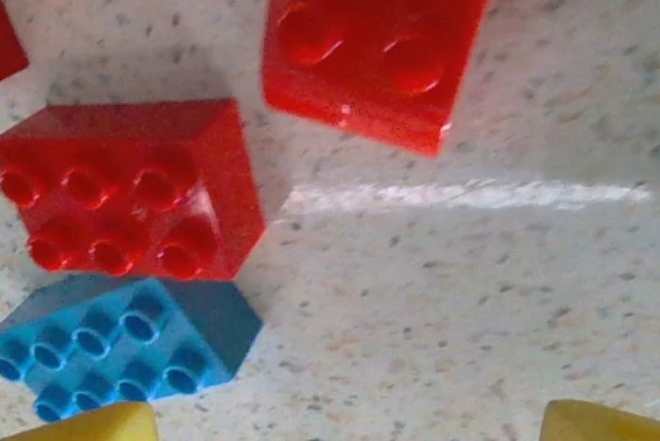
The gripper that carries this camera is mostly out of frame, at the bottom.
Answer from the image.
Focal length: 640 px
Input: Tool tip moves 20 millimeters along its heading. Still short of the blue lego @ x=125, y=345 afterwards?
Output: Yep.
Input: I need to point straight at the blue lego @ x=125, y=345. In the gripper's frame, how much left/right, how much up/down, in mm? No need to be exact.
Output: Left by 51 millimeters / down by 25 millimeters.
